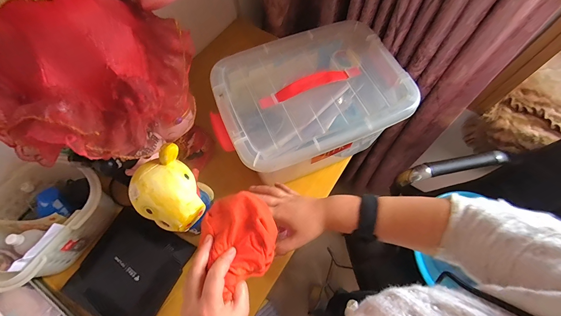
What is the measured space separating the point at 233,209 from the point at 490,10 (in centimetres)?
56.1

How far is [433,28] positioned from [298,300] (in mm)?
1915

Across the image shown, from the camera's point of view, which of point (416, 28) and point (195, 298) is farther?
point (416, 28)

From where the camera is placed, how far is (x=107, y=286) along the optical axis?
47.2 cm

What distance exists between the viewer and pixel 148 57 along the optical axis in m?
0.333

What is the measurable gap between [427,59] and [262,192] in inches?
18.00

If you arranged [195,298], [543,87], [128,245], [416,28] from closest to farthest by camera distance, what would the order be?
[195,298] < [128,245] < [416,28] < [543,87]

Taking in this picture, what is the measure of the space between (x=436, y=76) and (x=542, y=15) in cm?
19.2

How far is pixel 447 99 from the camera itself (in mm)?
693

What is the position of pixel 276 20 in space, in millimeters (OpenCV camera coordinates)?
(-11, -401, 776)

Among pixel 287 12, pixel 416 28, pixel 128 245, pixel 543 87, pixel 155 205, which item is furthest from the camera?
pixel 543 87

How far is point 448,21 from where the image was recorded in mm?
500

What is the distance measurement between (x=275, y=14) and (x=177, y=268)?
27.35 inches

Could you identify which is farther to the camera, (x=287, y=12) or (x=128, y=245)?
(x=287, y=12)

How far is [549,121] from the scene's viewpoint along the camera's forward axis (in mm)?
768

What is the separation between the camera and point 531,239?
0.779 ft

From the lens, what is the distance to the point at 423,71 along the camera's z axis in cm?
63.0

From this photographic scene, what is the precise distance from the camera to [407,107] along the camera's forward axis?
46.5 centimetres

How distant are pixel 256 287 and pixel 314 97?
36.5 cm

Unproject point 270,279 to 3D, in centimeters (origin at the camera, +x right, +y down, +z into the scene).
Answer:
(-1.9, 23.0, 50.2)

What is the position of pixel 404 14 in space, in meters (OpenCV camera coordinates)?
(0.253, -0.292, 0.540)

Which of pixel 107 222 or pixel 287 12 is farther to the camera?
pixel 287 12

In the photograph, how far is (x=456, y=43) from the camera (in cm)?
54.1
